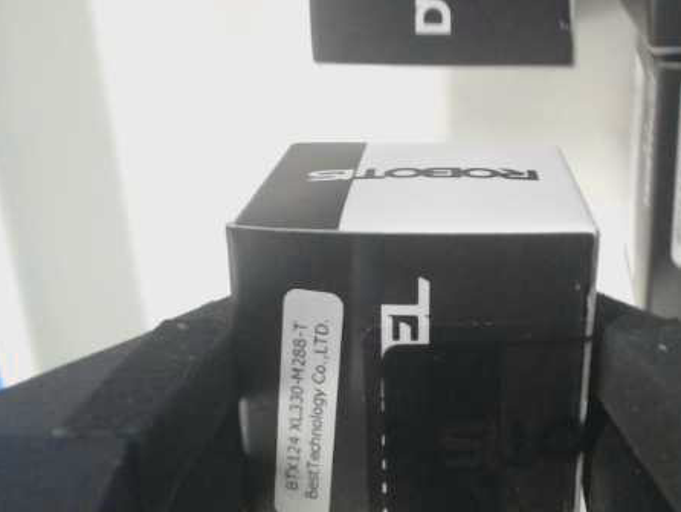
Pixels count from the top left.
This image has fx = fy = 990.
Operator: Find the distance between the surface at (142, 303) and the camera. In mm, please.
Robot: 275 mm
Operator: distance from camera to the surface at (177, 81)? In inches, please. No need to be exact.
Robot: 10 in
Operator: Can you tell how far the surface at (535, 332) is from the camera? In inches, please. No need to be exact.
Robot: 5 in
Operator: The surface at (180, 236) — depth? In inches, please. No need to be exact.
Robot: 10 in
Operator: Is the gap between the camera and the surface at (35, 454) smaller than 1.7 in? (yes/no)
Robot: no
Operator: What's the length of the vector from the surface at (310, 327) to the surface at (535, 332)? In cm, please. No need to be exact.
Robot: 3 cm
